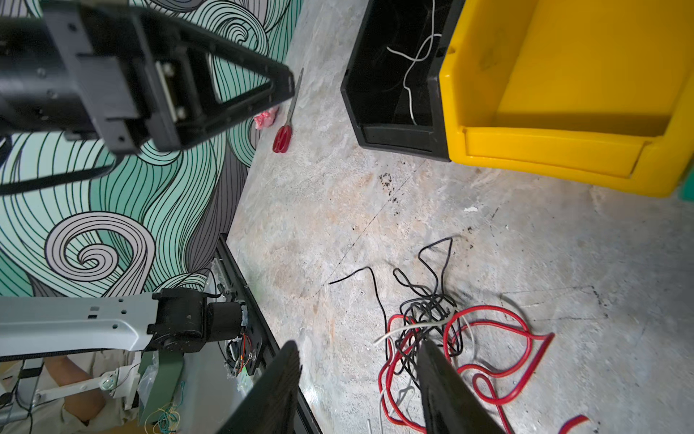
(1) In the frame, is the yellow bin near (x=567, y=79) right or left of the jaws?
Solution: right
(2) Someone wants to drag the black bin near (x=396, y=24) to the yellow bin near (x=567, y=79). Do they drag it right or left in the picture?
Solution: right
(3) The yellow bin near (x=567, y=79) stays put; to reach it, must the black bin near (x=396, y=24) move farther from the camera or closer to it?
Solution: closer
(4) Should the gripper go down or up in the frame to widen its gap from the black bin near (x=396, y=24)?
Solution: down
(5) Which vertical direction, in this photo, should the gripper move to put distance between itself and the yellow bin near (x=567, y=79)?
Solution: down
